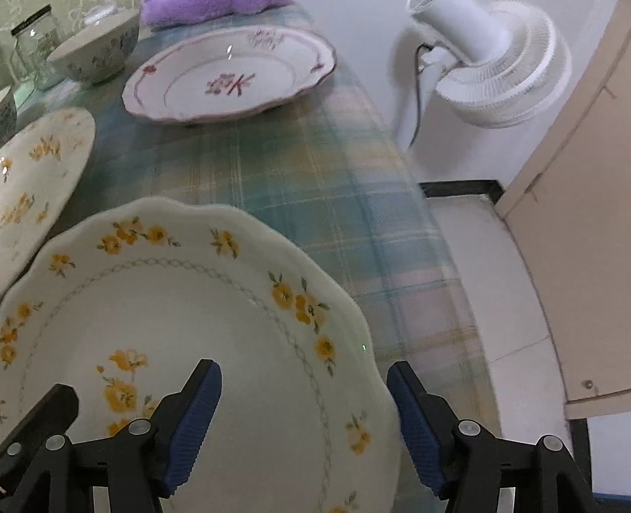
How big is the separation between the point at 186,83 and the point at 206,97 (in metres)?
0.04

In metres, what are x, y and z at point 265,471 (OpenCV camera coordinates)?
(-0.020, 0.087, 0.102)

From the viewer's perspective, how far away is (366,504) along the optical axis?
0.08m

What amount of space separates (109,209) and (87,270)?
62mm

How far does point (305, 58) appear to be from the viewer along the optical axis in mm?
225

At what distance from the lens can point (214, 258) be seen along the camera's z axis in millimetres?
131

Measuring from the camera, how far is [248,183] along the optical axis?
7.11 inches

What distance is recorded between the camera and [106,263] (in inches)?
5.11

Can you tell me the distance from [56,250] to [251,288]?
10.9 centimetres

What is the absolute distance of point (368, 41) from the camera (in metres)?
0.51

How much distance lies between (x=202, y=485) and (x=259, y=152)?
191 millimetres

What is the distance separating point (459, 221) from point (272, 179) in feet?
3.44

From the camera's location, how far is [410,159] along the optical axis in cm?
90.0

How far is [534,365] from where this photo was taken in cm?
81.5

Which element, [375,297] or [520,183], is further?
[520,183]

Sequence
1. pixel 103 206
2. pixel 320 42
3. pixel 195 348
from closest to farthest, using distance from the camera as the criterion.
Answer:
1. pixel 195 348
2. pixel 103 206
3. pixel 320 42

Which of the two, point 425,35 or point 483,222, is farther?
point 483,222

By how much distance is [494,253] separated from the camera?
1007 millimetres

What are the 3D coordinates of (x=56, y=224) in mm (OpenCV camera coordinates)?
(-187, -29, 166)

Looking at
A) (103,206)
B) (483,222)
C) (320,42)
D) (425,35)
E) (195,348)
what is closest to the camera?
(195,348)

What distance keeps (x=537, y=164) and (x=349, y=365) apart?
1098 millimetres

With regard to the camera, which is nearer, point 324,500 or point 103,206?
point 324,500

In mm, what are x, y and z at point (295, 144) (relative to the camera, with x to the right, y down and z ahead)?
(-13, -75, 198)
